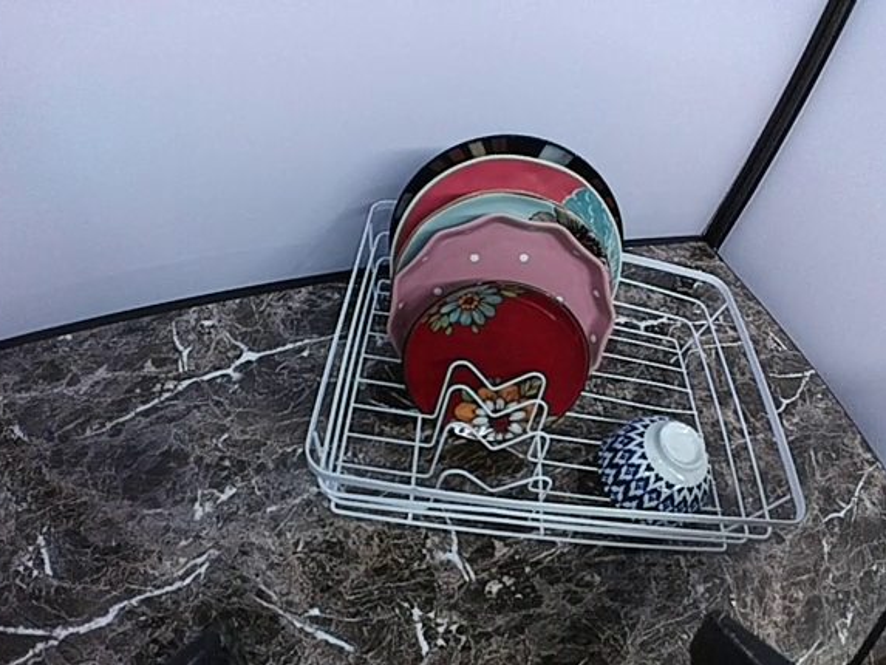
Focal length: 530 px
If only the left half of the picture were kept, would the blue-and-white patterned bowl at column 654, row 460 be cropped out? Yes.
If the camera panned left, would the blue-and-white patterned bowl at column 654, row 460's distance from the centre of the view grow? Yes.
